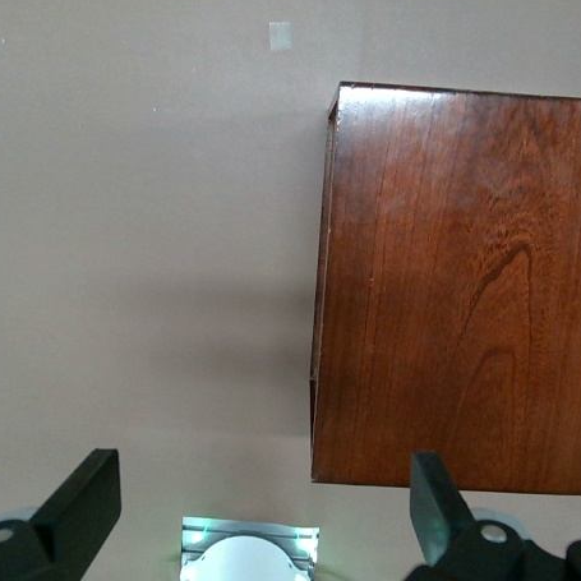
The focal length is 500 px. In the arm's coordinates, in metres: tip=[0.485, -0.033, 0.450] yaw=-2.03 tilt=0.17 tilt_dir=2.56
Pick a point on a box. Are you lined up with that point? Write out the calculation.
Box: pixel (471, 287)
Spot straight below the gripper: (296, 236)
Offset right in the image ~ 0.148 m
Offset up in the image ~ -0.010 m
Image right, in the arm's axes = (cos(yaw), sin(yaw)) = (cos(-2.03), sin(-2.03)) = (-0.443, -0.896)
Image up, in the arm's axes = (-sin(yaw), cos(yaw)) = (0.896, -0.443)
Move = offset right * image right + offset up * image up = 0.148 * (-0.443, -0.896) + (-0.010) * (0.896, -0.443) = (-0.075, -0.128) m
Target = tip + move = (0.485, -0.033) + (-0.075, -0.128) = (0.410, -0.161) m
Distance to move = sqrt((-0.075)**2 + (-0.128)**2) = 0.148 m
Lined up (within 0.02 m)? 0.148 >= 0.02, so no
